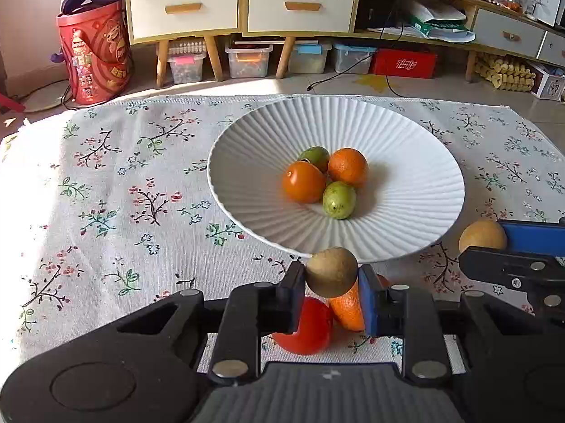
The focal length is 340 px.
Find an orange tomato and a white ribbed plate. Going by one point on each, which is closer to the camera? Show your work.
Orange tomato: at (346, 307), depth ≈ 18.8 cm
White ribbed plate: at (409, 203), depth ≈ 27.1 cm
Comparison: 18.8 < 27.1
Answer: orange tomato
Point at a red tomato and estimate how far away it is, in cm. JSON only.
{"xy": [312, 338], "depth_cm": 17.8}
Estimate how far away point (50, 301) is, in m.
0.172
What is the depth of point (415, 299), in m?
0.095
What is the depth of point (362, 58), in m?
1.251
